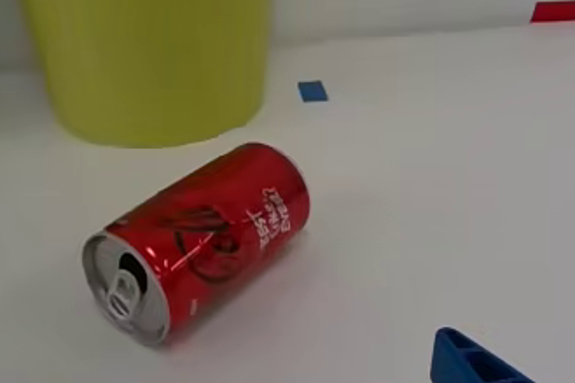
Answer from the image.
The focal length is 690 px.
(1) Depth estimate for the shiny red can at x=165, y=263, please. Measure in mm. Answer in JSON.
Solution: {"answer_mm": 274}
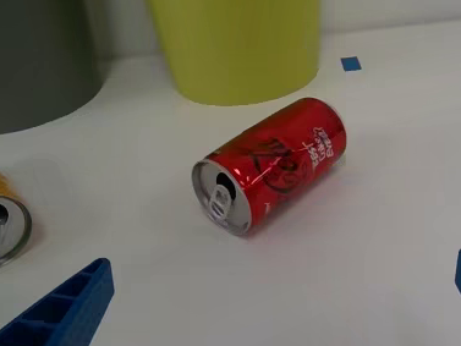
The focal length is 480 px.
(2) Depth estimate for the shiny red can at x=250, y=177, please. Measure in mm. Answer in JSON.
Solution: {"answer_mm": 283}
